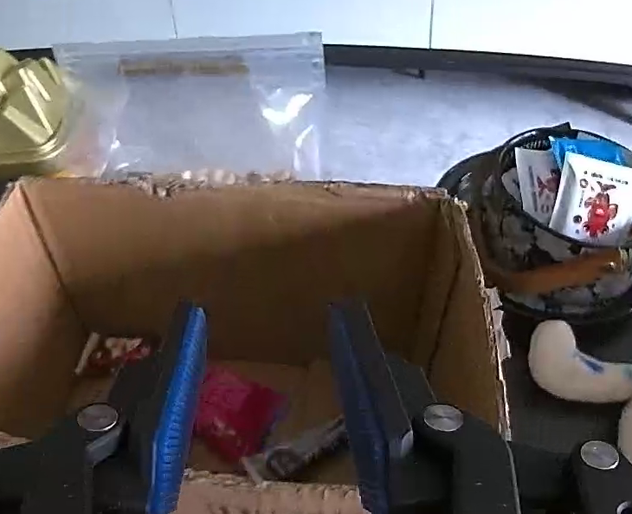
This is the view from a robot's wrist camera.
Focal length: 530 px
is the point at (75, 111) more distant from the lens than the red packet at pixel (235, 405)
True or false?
True.
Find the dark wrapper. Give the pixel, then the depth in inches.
(305, 448), 11.8 inches
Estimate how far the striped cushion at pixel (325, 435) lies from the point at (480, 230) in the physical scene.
I can't tell, because I don't see any striped cushion.
